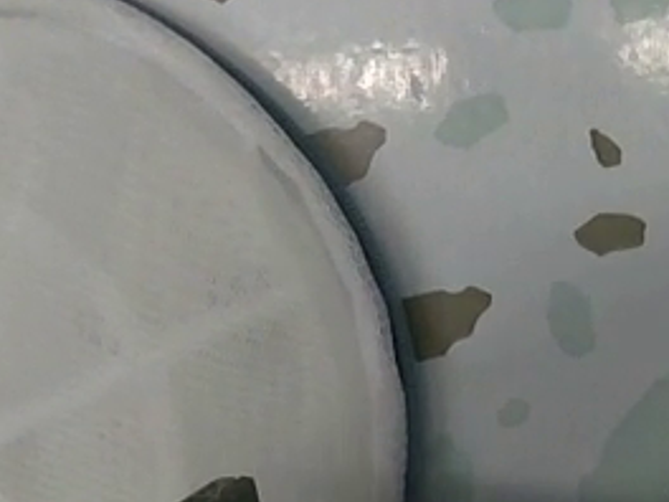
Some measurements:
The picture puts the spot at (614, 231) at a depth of 146 mm.
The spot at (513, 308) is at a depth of 153 mm.
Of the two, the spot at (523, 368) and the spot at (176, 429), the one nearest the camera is the spot at (523, 368).
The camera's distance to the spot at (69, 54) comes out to 183 mm.
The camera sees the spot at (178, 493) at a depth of 181 mm.
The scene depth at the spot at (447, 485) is 159 mm.
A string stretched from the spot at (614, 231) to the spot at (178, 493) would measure 91 mm.
